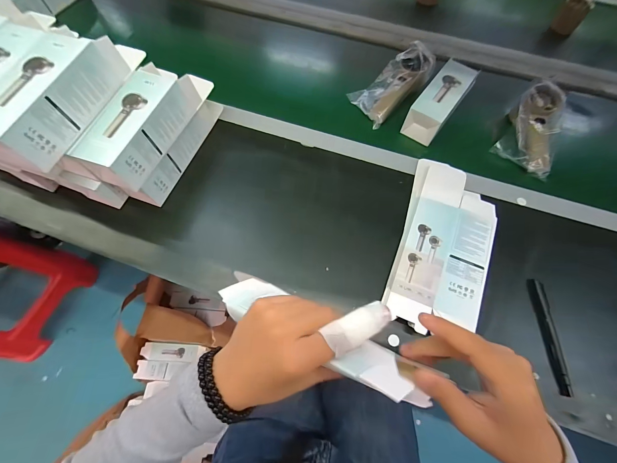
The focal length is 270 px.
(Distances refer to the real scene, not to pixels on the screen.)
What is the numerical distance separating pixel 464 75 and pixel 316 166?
326mm

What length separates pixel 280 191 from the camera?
0.49 metres

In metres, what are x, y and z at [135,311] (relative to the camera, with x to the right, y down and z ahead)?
(-0.606, 0.282, 0.963)

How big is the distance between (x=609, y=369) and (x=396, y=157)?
43.7 centimetres

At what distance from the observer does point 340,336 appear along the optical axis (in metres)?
0.18

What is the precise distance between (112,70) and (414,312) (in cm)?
52.3

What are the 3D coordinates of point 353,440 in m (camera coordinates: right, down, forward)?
(0.067, 0.309, 0.406)

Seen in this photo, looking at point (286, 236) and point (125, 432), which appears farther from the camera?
point (286, 236)

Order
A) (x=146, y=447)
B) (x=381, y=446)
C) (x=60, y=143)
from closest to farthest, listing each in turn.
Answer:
1. (x=146, y=447)
2. (x=60, y=143)
3. (x=381, y=446)

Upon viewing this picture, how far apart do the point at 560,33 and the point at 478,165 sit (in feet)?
1.43

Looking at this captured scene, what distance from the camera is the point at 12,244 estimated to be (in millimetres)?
830

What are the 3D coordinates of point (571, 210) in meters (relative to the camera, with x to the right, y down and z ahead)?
(0.606, -0.047, 0.633)

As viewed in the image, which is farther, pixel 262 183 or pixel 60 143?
pixel 262 183

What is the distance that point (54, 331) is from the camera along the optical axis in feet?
3.36

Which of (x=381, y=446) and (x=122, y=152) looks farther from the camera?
(x=381, y=446)

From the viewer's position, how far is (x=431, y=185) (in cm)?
44.2

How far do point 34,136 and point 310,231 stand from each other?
369 millimetres

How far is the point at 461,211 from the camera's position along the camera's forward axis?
42.5 centimetres

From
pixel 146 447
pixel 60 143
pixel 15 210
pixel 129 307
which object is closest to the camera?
pixel 146 447

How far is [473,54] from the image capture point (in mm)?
652

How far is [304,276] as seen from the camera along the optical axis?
47.0cm

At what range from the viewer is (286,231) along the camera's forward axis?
19.06 inches

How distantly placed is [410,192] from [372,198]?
0.214 feet
